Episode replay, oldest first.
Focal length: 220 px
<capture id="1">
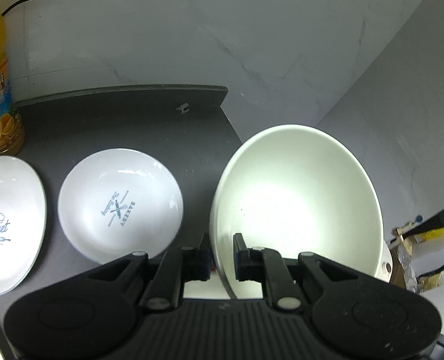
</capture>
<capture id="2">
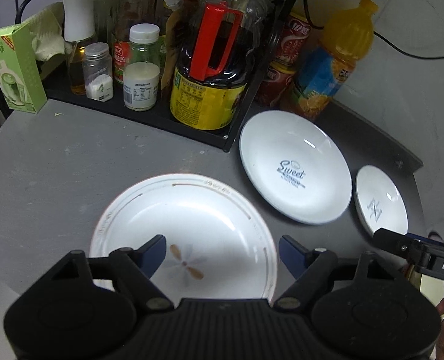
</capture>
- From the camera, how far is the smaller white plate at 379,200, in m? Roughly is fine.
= 0.38
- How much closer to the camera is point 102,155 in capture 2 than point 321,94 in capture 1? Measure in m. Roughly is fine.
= 0.40
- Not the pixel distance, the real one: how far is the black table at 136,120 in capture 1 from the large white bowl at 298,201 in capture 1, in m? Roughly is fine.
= 0.33
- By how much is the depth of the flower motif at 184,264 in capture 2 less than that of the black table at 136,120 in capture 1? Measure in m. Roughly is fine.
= 0.16
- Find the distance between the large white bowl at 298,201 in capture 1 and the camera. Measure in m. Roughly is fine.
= 0.20
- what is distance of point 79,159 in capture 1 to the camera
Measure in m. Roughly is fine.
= 0.31
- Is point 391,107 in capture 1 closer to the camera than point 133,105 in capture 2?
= no
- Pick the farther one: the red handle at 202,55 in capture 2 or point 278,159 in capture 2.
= point 278,159 in capture 2
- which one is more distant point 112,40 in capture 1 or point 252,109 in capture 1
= point 252,109 in capture 1
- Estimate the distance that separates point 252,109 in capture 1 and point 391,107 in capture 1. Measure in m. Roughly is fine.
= 0.52
